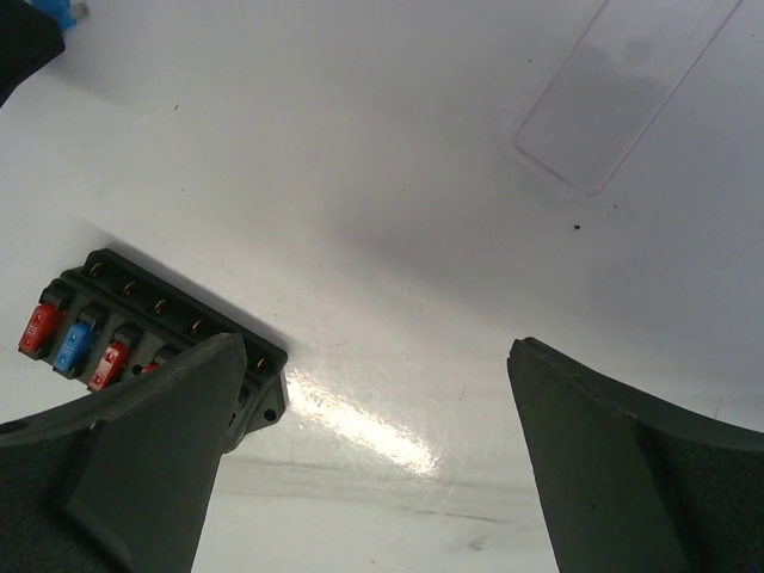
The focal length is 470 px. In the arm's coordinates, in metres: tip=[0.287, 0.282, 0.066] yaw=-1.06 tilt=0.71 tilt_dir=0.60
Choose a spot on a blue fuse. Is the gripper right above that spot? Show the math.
Blue fuse: at (75, 346)
Going straight down, the gripper lands at: (382, 311)
Gap right in the image ≈ -0.110 m
Gap up in the image ≈ -0.007 m
Image right, in the arm's axes = (cos(yaw), sin(yaw)) = (cos(-1.06), sin(-1.06)) = (0.489, -0.872)
Image up, in the arm's axes = (-sin(yaw), cos(yaw)) = (0.872, 0.489)
Move = gap right * image right + gap up * image up = -0.110 * (0.489, -0.872) + (-0.007) * (0.872, 0.489) = (-0.060, 0.092) m
Goal = tip + move = (0.287, 0.282) + (-0.060, 0.092) = (0.227, 0.374) m
Length of the move = sqrt((-0.060)^2 + 0.092^2) = 0.110 m
Lined up (within 0.02 m)? 0.110 >= 0.02, so no
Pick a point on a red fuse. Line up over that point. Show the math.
Red fuse: at (45, 319)
Going straight down, the gripper lands at: (382, 311)
Gap right in the image ≈ -0.122 m
Gap up in the image ≈ 0.003 m
Image right, in the arm's axes = (cos(yaw), sin(yaw)) = (cos(-1.06), sin(-1.06)) = (0.489, -0.872)
Image up, in the arm's axes = (-sin(yaw), cos(yaw)) = (0.872, 0.489)
Move = gap right * image right + gap up * image up = -0.122 * (0.489, -0.872) + 0.003 * (0.872, 0.489) = (-0.057, 0.108) m
Goal = tip + move = (0.287, 0.282) + (-0.057, 0.108) = (0.230, 0.390) m
Length of the move = sqrt((-0.057)^2 + 0.108^2) = 0.122 m
Lined up before the move (within 0.02 m)? 0.122 >= 0.02, so no
